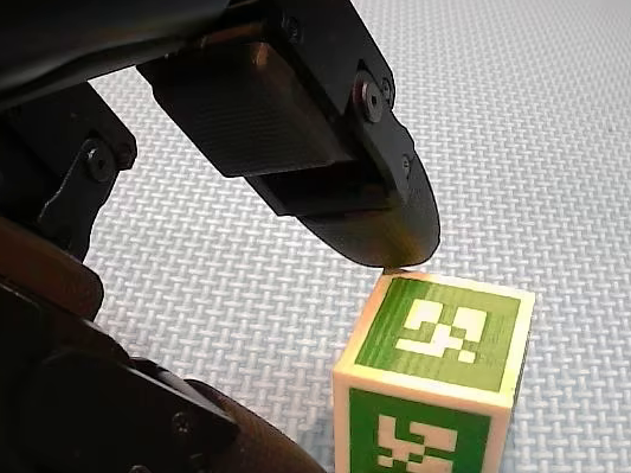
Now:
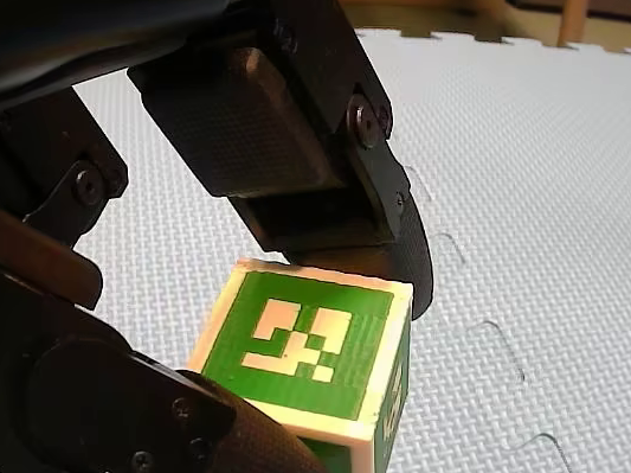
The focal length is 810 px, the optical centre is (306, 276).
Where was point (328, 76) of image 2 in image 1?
moved
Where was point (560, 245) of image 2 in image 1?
out of view
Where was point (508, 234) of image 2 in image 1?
out of view
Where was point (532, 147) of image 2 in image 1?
out of view
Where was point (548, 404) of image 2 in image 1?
out of view
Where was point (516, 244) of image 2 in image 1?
out of view
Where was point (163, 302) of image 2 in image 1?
[508, 206]
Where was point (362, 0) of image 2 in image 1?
out of view
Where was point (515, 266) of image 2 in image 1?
out of view
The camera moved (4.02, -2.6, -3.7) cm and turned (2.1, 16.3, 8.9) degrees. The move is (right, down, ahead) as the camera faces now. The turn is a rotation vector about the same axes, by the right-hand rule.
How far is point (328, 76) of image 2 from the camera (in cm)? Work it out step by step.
In image 1: it moved, so can't triangulate
Depth: about 11.5 cm
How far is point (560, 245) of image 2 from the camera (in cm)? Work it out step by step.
In image 1: out of view, so can't triangulate
Depth: about 33.1 cm
